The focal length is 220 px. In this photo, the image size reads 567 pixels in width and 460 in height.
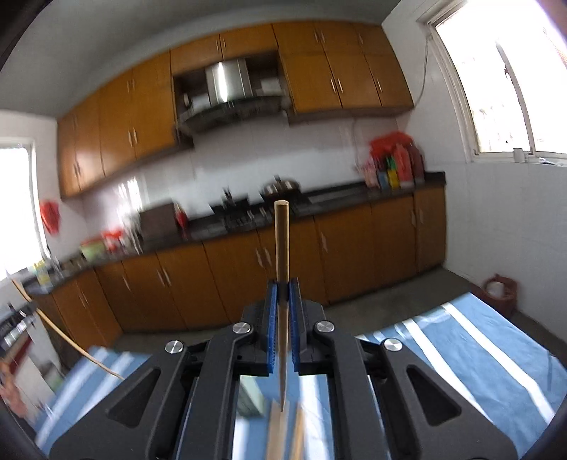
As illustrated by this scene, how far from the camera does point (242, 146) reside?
6.072 feet

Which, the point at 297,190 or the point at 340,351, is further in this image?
the point at 297,190

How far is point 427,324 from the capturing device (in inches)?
16.36

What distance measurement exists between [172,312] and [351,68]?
2492mm

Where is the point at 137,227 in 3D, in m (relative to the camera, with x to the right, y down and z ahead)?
(-1.465, -0.022, 1.841)

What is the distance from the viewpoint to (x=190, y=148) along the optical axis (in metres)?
1.767

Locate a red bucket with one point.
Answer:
[498,288]

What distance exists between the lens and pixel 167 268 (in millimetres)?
1425

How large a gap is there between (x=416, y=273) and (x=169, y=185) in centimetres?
237.4

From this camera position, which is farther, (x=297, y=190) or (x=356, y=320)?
(x=297, y=190)

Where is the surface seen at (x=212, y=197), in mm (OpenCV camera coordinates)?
(-650, -299, 1917)

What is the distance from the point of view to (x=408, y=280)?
5.396ft

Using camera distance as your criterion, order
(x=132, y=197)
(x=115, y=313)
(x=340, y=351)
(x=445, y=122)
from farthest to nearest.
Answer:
(x=132, y=197) → (x=115, y=313) → (x=445, y=122) → (x=340, y=351)

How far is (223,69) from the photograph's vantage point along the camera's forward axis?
1.390 m

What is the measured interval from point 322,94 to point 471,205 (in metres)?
1.437

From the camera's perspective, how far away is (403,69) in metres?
1.395

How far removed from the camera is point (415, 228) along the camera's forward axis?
1.499 metres

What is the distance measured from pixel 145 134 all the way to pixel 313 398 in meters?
1.939
